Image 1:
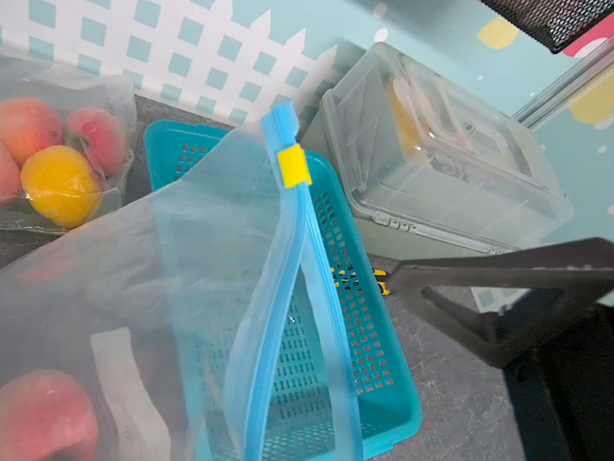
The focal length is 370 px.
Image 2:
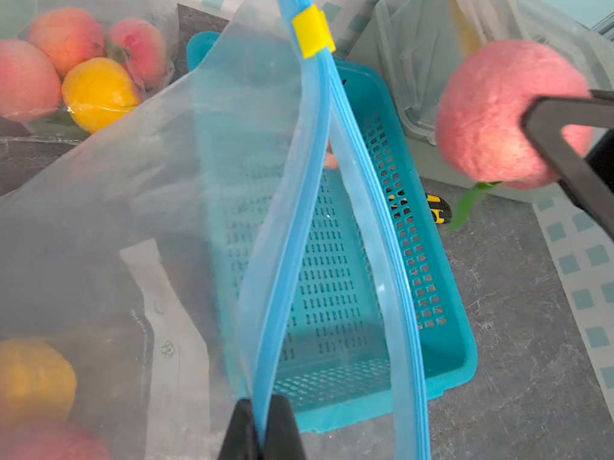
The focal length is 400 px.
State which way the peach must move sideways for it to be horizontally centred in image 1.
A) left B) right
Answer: B
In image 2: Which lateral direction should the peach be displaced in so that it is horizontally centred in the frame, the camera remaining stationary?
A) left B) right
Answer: B
